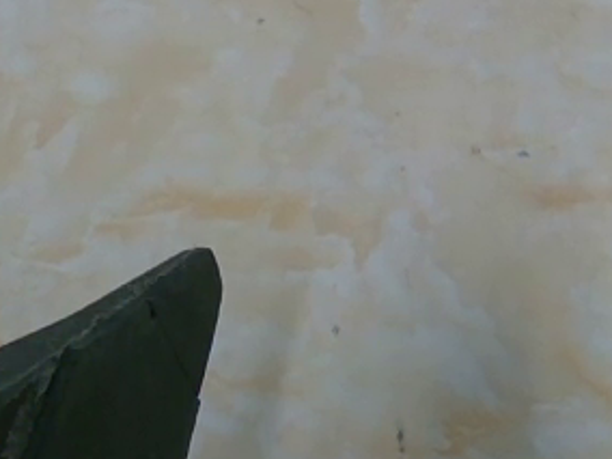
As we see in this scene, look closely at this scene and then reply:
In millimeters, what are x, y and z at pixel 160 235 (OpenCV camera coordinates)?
(-41, 1, 253)

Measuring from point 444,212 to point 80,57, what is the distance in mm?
138

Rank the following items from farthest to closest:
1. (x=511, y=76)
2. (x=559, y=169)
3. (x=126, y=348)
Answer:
(x=511, y=76)
(x=559, y=169)
(x=126, y=348)

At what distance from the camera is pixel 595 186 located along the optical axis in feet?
0.769

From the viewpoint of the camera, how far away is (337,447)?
0.212m

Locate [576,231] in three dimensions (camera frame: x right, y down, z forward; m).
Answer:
(0.075, 0.001, 0.228)

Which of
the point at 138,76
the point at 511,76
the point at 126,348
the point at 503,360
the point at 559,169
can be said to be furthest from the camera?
the point at 138,76

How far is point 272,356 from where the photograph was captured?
0.227 meters

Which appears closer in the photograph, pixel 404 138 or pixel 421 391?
pixel 421 391

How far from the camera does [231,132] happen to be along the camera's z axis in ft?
0.879

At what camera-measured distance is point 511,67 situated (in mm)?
262

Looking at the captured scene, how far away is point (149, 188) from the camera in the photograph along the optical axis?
0.263m

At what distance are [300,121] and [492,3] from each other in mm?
78

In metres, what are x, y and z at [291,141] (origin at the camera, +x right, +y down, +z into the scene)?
(-0.004, -0.027, 0.262)

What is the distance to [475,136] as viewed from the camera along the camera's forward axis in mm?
251

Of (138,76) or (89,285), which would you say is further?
(138,76)

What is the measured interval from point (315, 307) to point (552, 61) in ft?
0.361

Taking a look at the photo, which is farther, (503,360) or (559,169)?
(559,169)

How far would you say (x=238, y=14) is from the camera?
0.294 metres

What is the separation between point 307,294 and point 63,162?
0.092m

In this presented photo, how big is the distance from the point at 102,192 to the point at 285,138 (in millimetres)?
56

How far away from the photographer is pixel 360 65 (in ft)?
0.896
